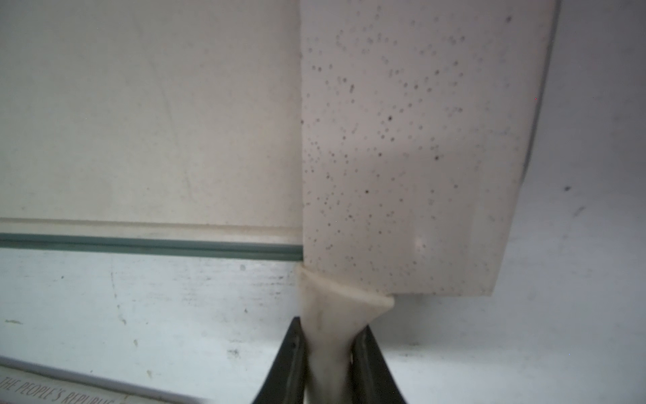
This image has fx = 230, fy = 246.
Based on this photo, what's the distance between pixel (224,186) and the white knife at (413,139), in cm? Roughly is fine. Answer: Pixel (224,186) and the white knife at (413,139) are 7 cm apart.
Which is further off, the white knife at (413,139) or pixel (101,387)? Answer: Of the white knife at (413,139) and pixel (101,387), the one farther from the camera is pixel (101,387).
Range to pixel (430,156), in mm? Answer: Measured from the camera, pixel (430,156) is 68 mm away.
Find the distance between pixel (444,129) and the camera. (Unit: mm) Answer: Measured from the camera, pixel (444,129) is 66 mm away.
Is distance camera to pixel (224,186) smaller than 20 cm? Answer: yes
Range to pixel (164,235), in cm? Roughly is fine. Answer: The depth of pixel (164,235) is 9 cm.
